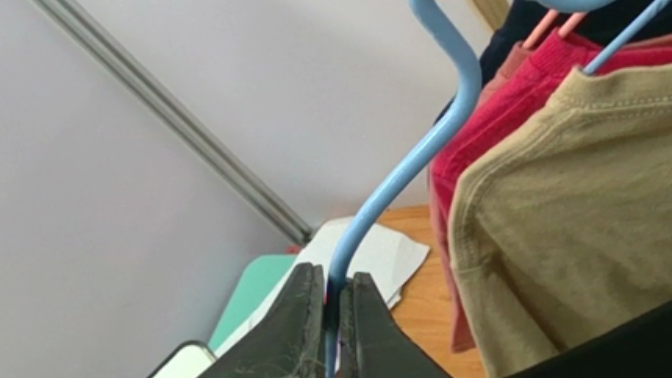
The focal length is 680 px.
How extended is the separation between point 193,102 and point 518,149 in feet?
2.629

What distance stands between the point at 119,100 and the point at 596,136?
84.3cm

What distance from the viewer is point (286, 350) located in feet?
0.303

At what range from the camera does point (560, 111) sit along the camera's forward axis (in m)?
0.287

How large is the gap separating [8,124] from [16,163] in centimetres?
5.2

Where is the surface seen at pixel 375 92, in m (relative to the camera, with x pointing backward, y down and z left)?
(-0.861, -0.122, -0.051)

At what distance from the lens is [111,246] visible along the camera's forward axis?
0.976m

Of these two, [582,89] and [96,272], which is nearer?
[582,89]

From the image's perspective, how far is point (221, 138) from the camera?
1.088 meters

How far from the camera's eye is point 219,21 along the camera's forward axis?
34.18 inches

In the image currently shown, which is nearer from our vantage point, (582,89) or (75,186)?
(582,89)

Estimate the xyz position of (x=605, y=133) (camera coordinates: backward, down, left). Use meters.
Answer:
(-0.287, -0.024, -0.116)

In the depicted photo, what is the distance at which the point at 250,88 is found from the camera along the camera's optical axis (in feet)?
3.137

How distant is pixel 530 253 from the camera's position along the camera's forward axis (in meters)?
0.369

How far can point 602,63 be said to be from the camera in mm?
268

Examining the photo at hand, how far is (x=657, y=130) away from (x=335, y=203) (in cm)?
84.5

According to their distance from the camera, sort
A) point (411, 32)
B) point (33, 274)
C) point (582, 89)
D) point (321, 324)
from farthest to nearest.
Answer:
point (33, 274) → point (411, 32) → point (582, 89) → point (321, 324)

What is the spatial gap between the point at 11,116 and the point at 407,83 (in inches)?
20.60

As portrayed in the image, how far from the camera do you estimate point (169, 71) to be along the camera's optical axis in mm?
999

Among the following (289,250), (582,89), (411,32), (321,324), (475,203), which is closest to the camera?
(321,324)

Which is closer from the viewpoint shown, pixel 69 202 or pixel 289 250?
pixel 69 202

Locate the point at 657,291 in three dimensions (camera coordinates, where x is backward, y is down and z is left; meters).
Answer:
(-0.371, 0.057, -0.179)

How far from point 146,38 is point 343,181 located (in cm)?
35.9
